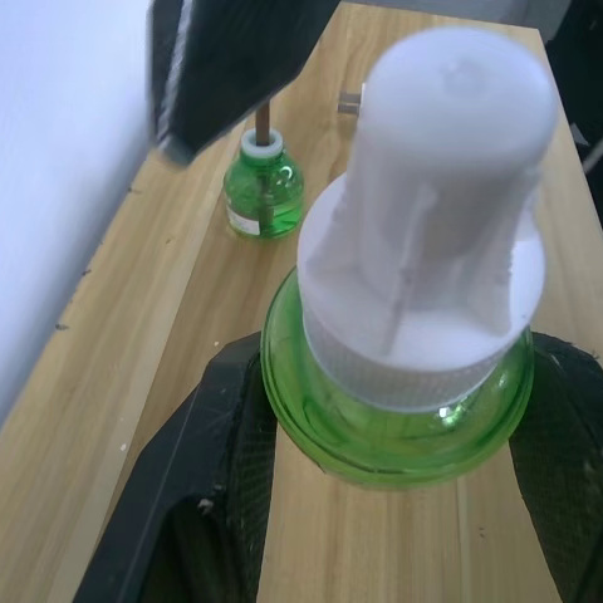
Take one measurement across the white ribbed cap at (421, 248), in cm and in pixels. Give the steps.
Actual size ≈ 4.6 cm
Edge pixels: (409, 410), (439, 30)
Apparent size = √((439 - 409)² + (410 - 30)²) = 381 px
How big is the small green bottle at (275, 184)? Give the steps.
Actual size ≈ 4.2 cm
Edge pixels: (224, 184), (303, 184)
Apparent size = 303 - 224 = 79 px
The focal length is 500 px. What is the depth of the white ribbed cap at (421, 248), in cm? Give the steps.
Depth = focal length × actual size / apparent size = 500 × 4.6 / 381 = 6.0 cm
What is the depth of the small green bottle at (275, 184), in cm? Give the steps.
Depth = focal length × actual size / apparent size = 500 × 4.2 / 79 = 26.6 cm
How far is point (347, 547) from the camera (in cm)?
21.9
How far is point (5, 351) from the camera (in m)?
0.233
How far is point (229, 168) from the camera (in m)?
0.259
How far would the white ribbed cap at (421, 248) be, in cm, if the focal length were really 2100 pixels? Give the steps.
Depth = focal length × actual size / apparent size = 2100 × 4.6 / 381 = 25.4 cm
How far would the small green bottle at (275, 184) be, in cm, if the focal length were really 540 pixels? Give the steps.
Depth = focal length × actual size / apparent size = 540 × 4.2 / 79 = 28.7 cm
